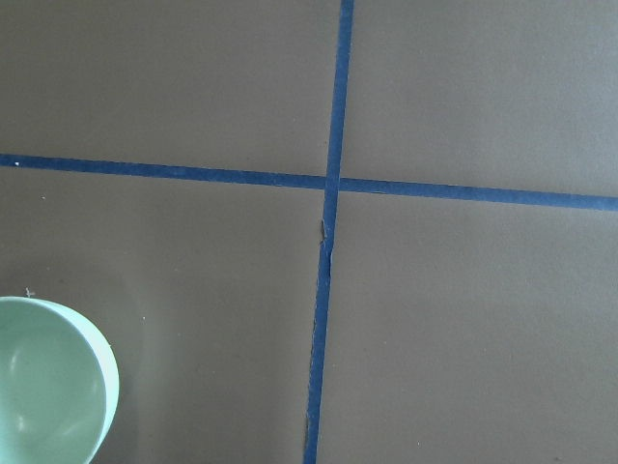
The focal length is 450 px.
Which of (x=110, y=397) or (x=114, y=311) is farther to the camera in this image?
(x=114, y=311)

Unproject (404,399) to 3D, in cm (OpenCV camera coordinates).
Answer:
(7.1, 12.8, 33.9)

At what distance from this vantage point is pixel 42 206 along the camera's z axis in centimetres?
35.4

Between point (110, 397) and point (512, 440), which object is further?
point (512, 440)

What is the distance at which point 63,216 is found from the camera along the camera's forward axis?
0.353 meters

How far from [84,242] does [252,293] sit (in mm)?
139

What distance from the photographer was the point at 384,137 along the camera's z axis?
1.117 feet

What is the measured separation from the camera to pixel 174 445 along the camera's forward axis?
0.349m

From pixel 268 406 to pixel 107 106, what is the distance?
0.266m

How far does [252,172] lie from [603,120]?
0.266m

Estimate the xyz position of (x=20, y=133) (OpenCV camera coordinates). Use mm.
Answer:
(-231, -77, 355)

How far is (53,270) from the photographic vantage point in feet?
1.162

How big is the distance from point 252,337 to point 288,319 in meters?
0.031

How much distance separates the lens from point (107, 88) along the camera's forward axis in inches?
13.85

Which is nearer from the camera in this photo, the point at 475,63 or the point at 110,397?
the point at 110,397

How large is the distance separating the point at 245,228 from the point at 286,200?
0.038 m

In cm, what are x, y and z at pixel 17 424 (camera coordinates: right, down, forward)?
(-22.4, 14.9, 34.0)

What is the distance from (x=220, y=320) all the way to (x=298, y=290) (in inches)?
2.57

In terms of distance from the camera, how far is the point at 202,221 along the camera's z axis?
0.347m

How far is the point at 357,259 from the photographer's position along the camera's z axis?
0.341 metres

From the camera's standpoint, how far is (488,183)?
0.337m
